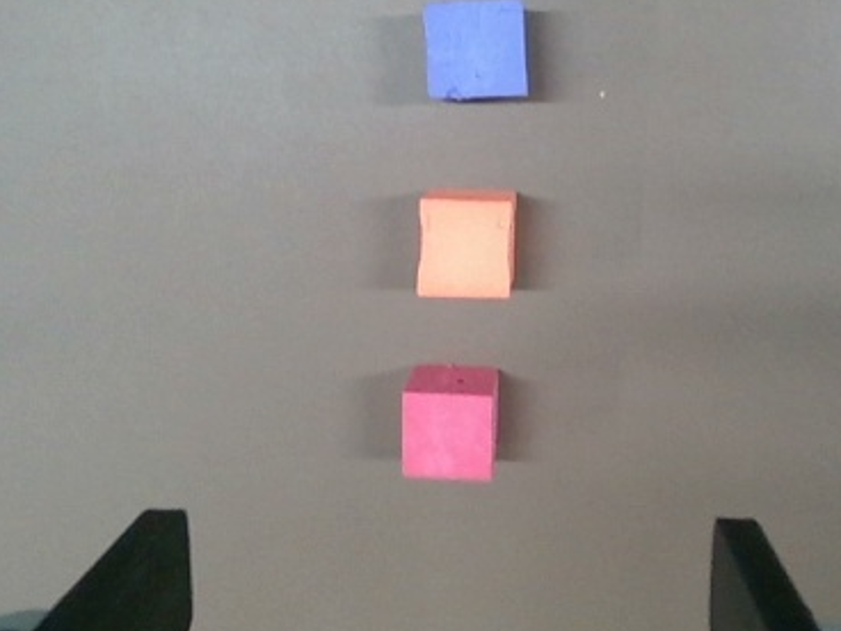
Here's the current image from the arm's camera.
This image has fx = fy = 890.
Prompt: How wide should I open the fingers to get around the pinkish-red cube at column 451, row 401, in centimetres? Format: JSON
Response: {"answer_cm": 6.2}

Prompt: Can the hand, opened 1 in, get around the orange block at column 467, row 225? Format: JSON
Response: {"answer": false}

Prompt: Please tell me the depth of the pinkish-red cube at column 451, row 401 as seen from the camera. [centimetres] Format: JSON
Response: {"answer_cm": 57.8}

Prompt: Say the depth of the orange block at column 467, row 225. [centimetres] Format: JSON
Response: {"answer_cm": 55.7}

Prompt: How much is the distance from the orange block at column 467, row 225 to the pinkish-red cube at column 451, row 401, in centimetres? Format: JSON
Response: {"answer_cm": 11.7}

